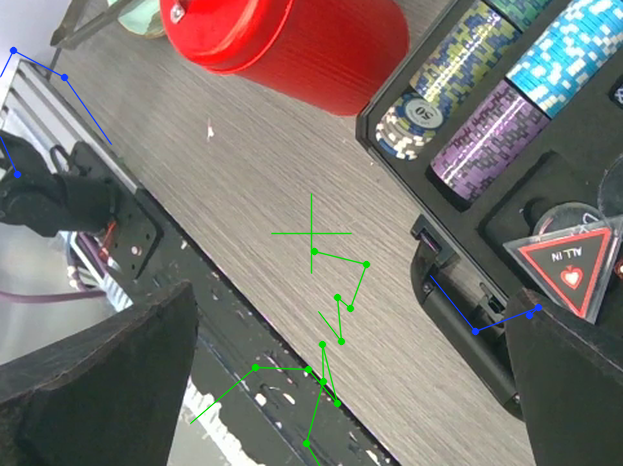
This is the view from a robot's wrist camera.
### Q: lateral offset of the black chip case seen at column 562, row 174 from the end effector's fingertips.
Right by 12.4 cm.

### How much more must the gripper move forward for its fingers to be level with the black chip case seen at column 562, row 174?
15.7 cm.

